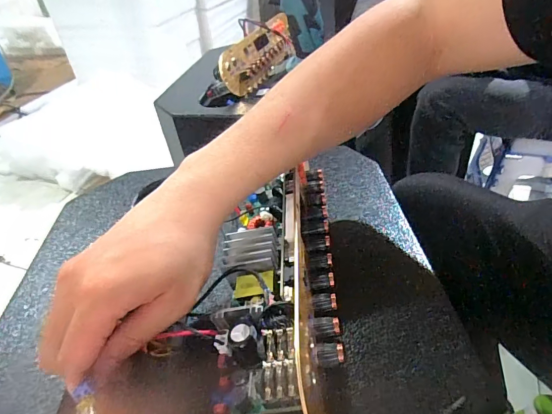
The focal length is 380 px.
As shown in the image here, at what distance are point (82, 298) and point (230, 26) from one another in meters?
2.332

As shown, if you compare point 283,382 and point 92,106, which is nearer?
point 283,382

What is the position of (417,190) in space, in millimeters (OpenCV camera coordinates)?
(212, -25, 558)

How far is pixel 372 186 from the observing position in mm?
397

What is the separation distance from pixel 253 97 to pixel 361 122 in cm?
33.3

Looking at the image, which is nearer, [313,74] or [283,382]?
[283,382]

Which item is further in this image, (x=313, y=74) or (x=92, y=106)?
(x=92, y=106)

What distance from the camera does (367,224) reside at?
1.160 feet

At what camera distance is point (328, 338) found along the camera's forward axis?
0.238 meters

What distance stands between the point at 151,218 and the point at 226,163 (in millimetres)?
60

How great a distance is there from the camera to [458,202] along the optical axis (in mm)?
537

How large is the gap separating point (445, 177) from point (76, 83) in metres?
2.103

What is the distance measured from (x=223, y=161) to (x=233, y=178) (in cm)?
1.4

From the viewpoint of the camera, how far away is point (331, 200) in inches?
15.10

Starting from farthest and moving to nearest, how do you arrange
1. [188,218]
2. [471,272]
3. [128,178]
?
[471,272] > [128,178] > [188,218]

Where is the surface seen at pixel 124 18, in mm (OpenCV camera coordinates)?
(-664, -827, 1694)

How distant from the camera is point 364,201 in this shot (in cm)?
37.9

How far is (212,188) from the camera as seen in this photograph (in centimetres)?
24.9

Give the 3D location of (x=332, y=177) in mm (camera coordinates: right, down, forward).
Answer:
(63, -33, 416)

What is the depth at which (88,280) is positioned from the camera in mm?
207

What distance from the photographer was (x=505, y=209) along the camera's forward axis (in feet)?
1.691

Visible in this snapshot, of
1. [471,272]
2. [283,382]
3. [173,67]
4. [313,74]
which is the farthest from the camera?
[173,67]

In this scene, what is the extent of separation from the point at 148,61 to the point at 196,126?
1584 mm
